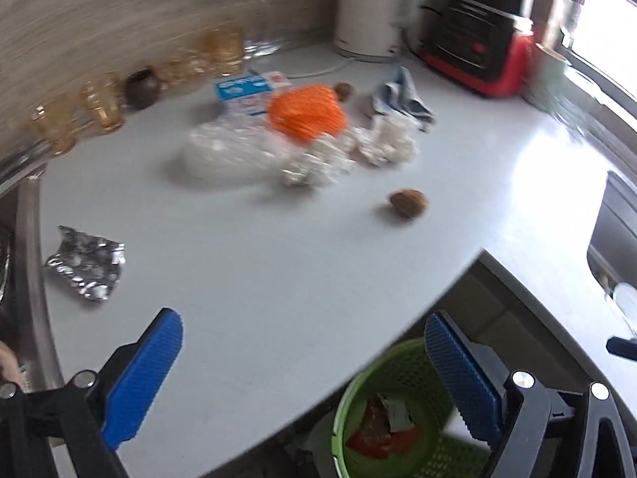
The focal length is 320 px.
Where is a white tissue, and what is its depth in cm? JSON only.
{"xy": [389, 142], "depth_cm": 37.9}
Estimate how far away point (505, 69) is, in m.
0.462
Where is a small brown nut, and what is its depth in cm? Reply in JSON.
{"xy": [409, 202], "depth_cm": 30.6}
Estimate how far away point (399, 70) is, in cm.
44.9
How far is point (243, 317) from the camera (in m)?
0.255
